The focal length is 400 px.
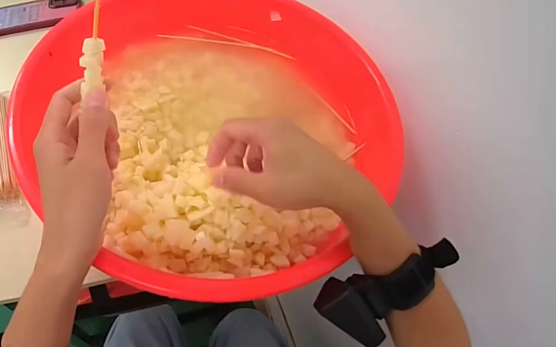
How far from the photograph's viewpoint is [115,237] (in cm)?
32.0

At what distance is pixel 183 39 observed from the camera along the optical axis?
48.8cm

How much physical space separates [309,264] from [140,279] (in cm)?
12.4

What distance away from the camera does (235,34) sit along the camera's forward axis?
0.508 meters

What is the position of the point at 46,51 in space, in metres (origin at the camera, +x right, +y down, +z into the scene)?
(-0.232, -0.127, 0.340)

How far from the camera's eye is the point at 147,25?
1.542 ft

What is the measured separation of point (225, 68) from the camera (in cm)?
48.1

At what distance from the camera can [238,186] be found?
0.293 metres

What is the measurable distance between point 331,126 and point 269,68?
0.363 feet

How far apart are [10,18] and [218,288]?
1.931ft

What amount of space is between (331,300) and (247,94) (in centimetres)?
27.1

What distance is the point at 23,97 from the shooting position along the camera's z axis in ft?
1.016

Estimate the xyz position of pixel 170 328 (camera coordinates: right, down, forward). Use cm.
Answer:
(-17.2, 27.2, 63.0)

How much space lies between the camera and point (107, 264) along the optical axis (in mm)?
252

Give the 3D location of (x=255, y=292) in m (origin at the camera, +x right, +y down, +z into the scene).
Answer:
(-0.013, 0.086, 0.280)

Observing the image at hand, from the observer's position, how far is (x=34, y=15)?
53.5cm
